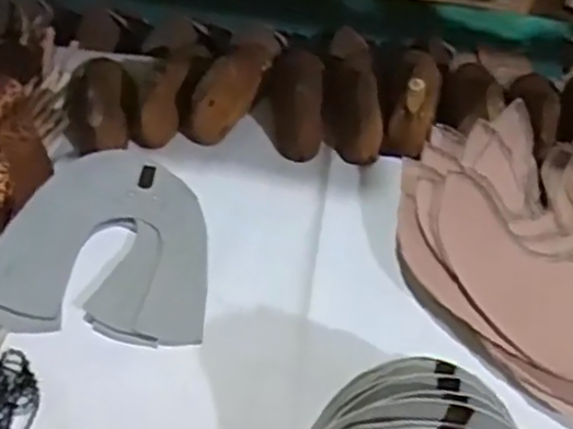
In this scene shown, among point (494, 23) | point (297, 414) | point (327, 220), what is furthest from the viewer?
point (494, 23)

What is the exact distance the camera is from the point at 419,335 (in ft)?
1.90

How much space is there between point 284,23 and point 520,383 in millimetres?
678

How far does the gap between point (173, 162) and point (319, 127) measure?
5.26 inches

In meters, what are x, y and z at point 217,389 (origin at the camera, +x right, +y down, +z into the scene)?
(-0.049, 0.124, 0.548)

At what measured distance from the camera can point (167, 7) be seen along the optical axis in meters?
1.07

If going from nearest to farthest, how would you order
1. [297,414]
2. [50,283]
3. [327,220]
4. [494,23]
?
[297,414]
[50,283]
[327,220]
[494,23]

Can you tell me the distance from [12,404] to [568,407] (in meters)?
0.38

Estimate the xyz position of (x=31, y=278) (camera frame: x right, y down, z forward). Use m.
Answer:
(-0.197, 0.049, 0.592)

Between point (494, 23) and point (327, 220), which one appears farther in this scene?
point (494, 23)

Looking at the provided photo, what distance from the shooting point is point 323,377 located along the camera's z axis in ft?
1.81

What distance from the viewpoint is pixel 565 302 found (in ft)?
1.81

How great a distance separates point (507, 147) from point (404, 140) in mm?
87

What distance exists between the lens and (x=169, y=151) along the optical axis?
2.256 feet

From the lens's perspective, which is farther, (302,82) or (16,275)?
(302,82)

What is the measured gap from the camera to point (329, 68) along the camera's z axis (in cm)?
75.5

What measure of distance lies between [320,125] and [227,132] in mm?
85

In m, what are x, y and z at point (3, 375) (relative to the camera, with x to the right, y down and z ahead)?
(-0.196, 0.112, 0.530)

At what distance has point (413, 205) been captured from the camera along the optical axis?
62.4 cm

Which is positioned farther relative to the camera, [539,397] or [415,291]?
[415,291]

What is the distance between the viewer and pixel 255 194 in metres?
0.67

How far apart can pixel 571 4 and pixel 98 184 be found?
0.44 metres

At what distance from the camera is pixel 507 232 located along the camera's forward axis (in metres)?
0.58
